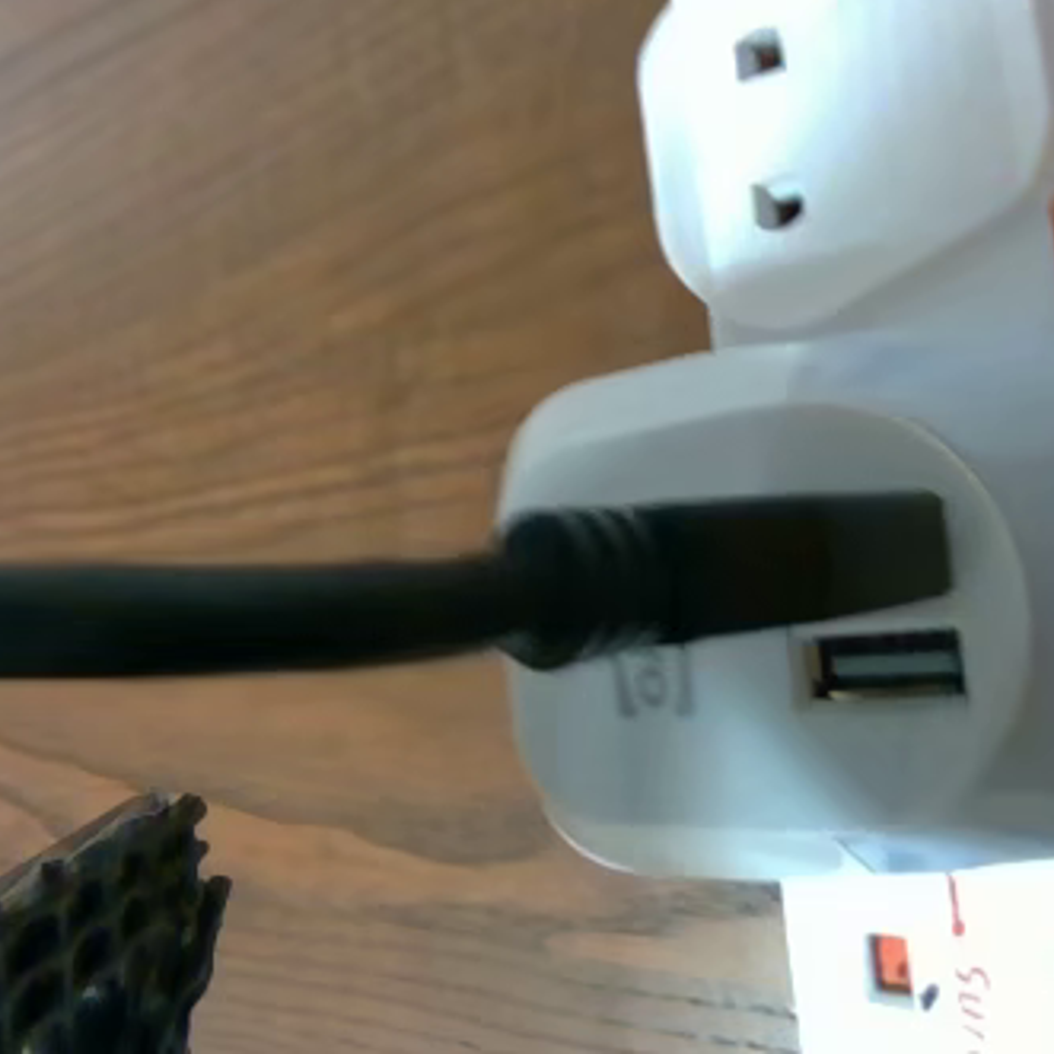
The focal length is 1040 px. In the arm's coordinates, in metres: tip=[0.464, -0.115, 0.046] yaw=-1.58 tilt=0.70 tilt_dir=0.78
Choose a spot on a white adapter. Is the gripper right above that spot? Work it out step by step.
White adapter: pixel (870, 740)
Going straight down, the gripper lands at: (673, 855)
Gap right in the picture ~ 0.020 m
Gap up in the picture ~ 0.013 m
Picture right, in the arm's axes = (cos(yaw), sin(yaw)) = (cos(-1.58), sin(-1.58)) = (-0.009, -1.000)
Picture up, in the arm's axes = (-sin(yaw), cos(yaw)) = (1.000, -0.009)
Move = gap right * picture right + gap up * picture up = 0.020 * (-0.009, -1.000) + 0.013 * (1.000, -0.009) = (0.013, -0.020) m
Goal = tip + move = (0.464, -0.115) + (0.013, -0.020) = (0.477, -0.135) m
Length of the move = sqrt(0.013**2 + (-0.020)**2) = 0.024 m
Lined up (within 0.02 m)? 0.024 >= 0.02, so no
